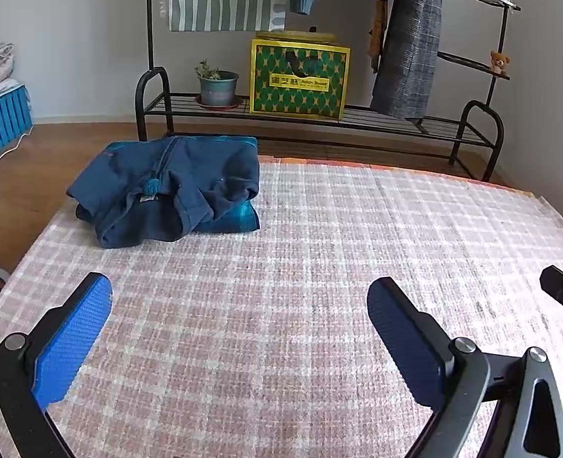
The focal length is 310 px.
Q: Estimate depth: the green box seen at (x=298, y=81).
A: 95.9 cm
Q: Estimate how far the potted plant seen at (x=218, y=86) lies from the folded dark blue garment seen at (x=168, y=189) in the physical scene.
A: 73.6 cm
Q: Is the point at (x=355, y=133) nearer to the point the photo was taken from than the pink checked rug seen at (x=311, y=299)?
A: No
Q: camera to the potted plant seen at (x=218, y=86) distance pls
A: 100.6 cm
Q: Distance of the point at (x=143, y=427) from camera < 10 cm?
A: No
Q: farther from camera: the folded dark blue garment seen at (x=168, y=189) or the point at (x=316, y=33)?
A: The point at (x=316, y=33)
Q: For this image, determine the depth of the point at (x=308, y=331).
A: 34.7 cm
